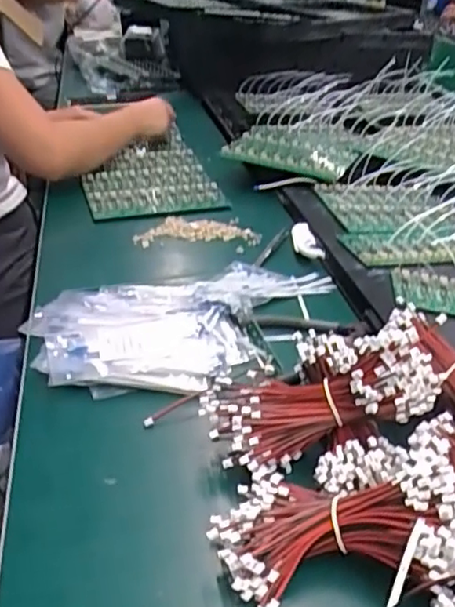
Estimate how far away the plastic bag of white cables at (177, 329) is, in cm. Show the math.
Edge pixels: (21, 332), (332, 280)
Real span ≈ 33.2 cm
Span in the image = √((332 - 21)² + (332 - 280)²) = 315 px
Focal length ≈ 620 px
Distance = focal length · real span / span in the image = 620 · 33.2 / 315 = 65.3 cm
